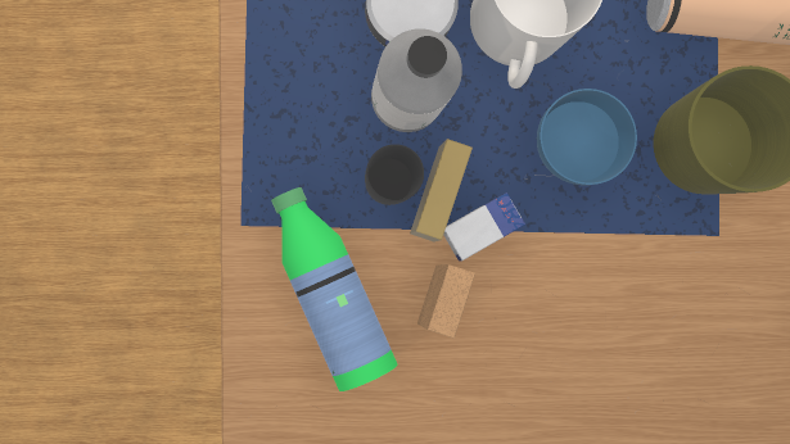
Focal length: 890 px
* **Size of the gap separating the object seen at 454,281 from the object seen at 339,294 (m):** 0.033 m
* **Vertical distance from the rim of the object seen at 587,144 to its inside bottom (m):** 0.032 m
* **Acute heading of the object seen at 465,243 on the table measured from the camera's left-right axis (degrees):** 30 degrees
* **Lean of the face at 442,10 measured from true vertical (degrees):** 90 degrees
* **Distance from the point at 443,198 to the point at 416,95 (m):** 0.110 m
